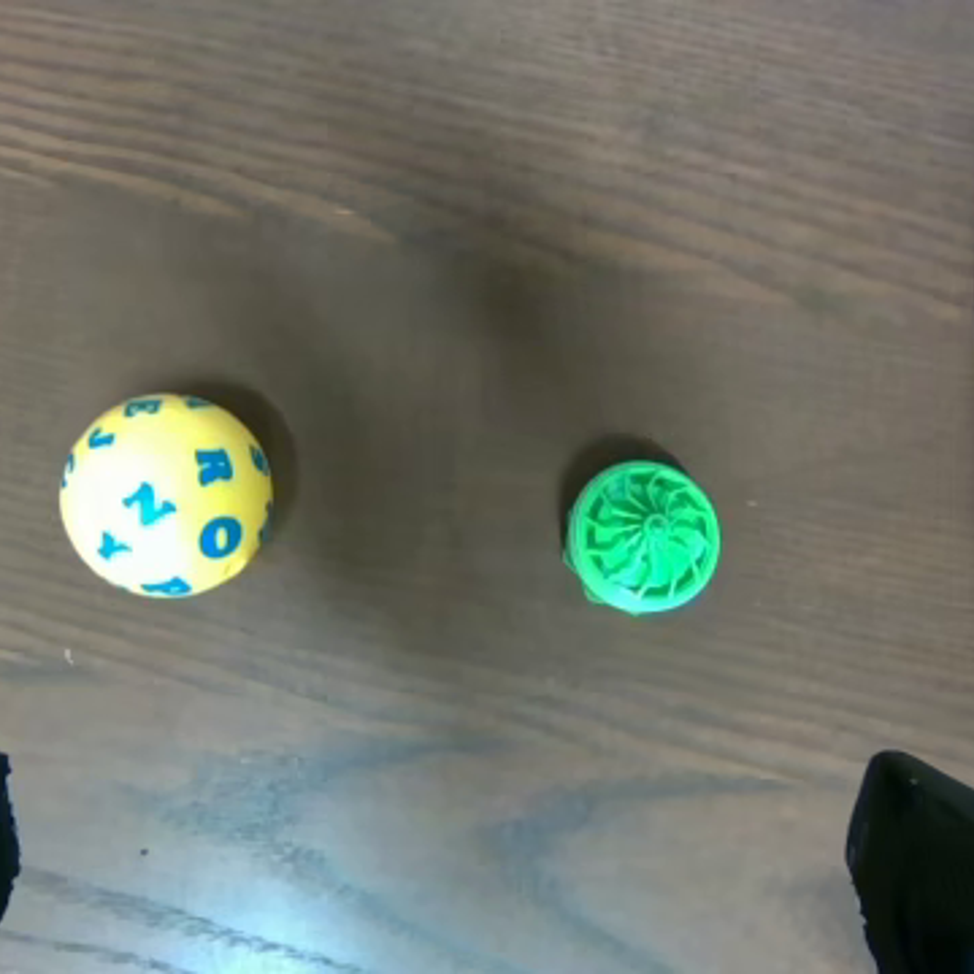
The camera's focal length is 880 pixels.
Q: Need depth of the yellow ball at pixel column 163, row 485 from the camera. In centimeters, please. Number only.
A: 25.7
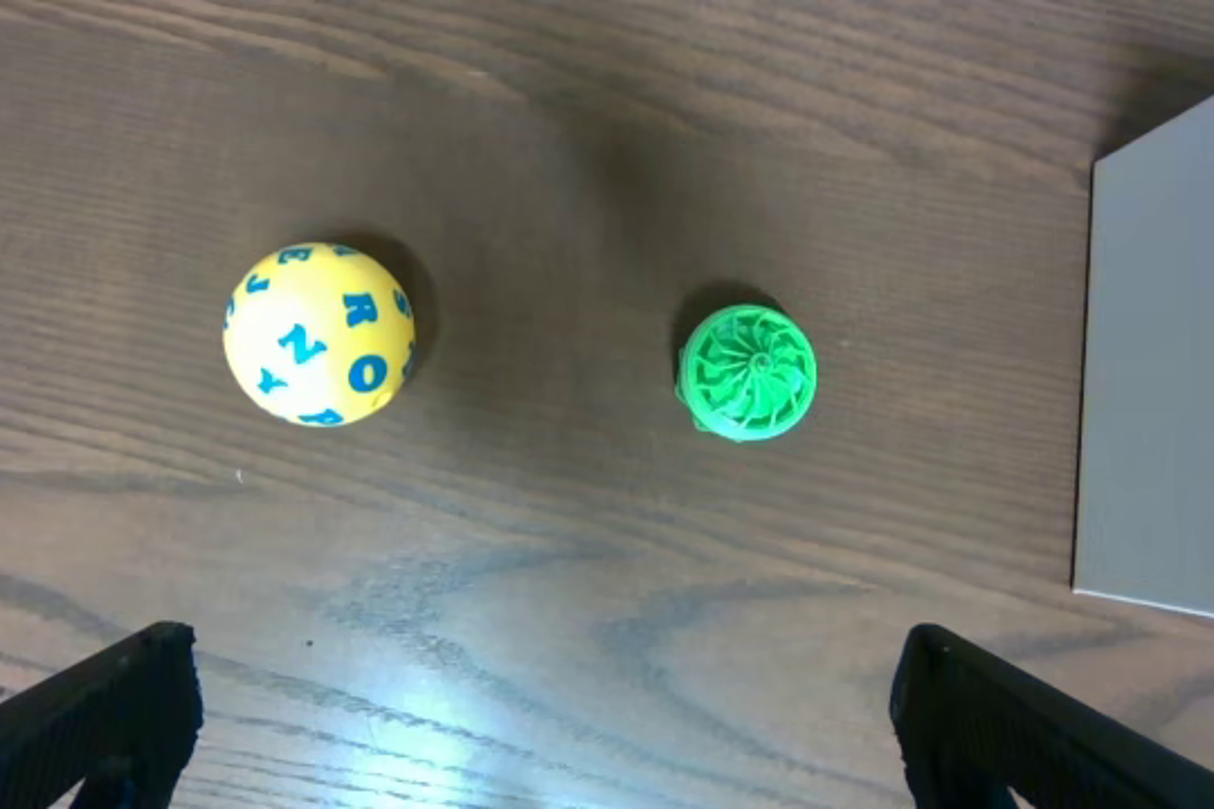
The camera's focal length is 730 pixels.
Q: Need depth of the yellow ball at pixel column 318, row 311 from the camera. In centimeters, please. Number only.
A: 23.6
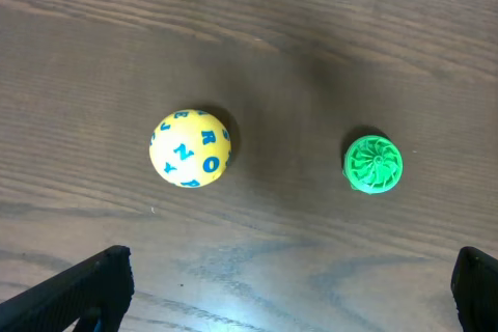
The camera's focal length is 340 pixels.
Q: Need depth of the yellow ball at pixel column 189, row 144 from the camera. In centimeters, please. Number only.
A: 25.7
